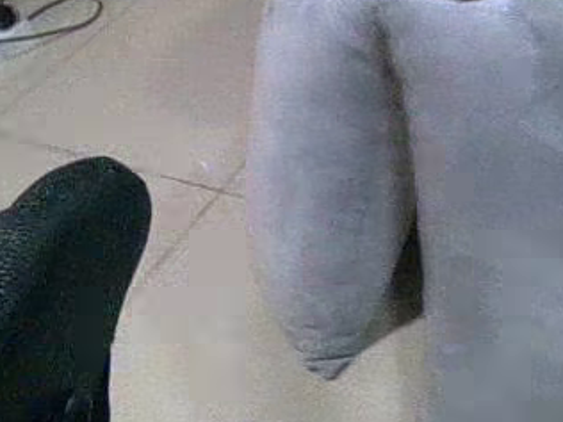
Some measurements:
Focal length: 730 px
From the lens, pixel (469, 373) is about 46 cm away.
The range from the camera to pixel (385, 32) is 47 cm.
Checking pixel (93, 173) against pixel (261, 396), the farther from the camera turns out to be pixel (261, 396).
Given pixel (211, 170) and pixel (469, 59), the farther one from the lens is pixel (211, 170).
